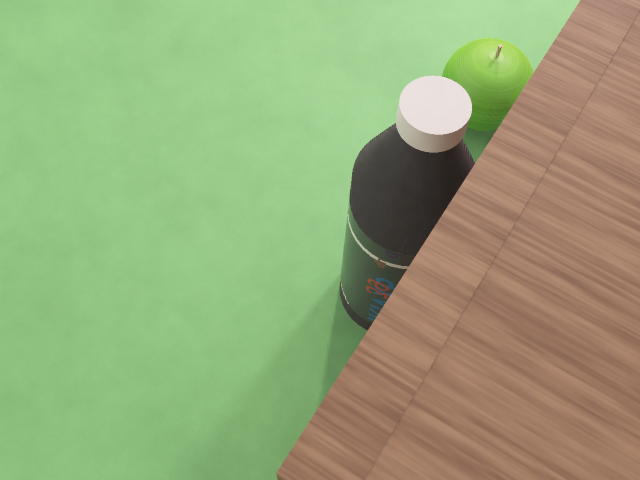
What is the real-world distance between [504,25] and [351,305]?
0.28m

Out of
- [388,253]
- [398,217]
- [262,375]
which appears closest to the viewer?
[398,217]

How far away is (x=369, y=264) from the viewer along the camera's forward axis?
38.9 centimetres

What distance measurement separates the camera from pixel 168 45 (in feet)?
1.86

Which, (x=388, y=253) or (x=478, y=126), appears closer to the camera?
(x=388, y=253)

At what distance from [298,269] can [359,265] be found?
0.300ft

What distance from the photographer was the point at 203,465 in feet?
1.40

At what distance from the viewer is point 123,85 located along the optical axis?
54.9 centimetres

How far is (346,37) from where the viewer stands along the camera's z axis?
0.57 m

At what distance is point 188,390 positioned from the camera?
0.45 metres

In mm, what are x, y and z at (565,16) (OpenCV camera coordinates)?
(194, -177, 589)

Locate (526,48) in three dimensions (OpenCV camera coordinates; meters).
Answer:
(0.159, -0.147, 0.573)

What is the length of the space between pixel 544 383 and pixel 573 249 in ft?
0.13

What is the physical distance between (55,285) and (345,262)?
191 millimetres

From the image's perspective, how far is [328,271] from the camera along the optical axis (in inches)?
19.07

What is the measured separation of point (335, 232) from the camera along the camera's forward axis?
0.50 meters

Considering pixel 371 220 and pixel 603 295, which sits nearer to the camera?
pixel 603 295

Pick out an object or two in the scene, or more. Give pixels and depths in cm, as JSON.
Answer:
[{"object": "bottle", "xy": [402, 191], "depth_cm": 33.3}]
